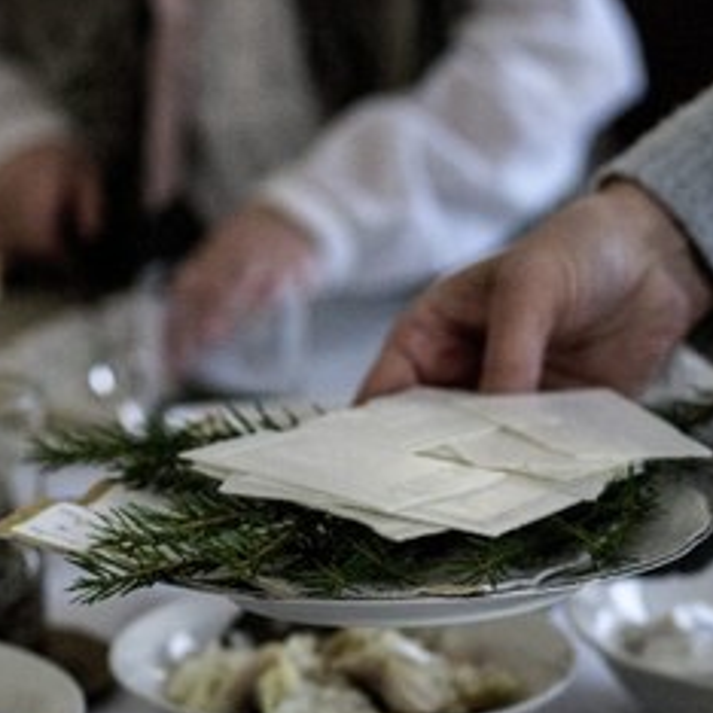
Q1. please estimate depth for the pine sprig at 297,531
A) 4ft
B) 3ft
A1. A

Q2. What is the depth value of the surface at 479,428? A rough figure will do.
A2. 5ft.

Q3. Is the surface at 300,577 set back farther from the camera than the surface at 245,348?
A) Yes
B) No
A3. B

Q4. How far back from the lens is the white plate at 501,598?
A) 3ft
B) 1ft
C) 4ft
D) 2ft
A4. C

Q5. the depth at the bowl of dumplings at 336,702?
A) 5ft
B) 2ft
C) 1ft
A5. A

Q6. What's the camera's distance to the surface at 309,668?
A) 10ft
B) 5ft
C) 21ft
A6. B

